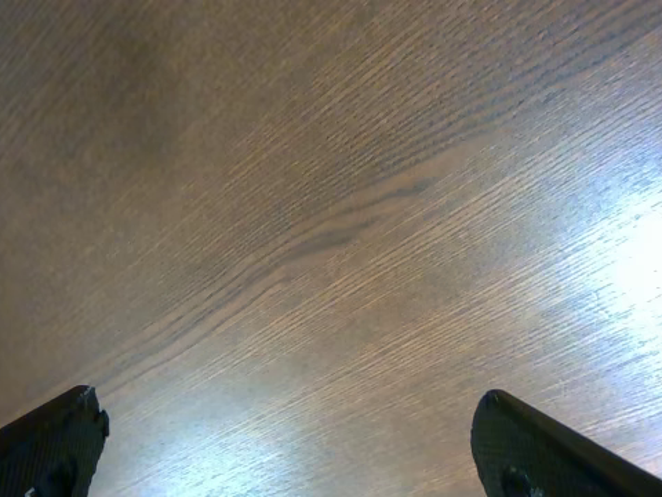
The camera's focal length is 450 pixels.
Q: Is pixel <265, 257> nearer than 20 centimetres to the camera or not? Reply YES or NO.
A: NO
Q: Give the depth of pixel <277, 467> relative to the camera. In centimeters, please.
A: 32.8 centimetres
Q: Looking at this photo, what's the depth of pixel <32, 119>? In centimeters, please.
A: 25.8 centimetres
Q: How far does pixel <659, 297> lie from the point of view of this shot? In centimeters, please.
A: 25.7 centimetres
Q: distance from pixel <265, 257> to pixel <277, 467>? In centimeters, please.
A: 16.6 centimetres
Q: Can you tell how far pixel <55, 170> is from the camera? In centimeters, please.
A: 26.7 centimetres
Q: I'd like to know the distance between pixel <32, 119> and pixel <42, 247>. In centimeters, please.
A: 8.6 centimetres
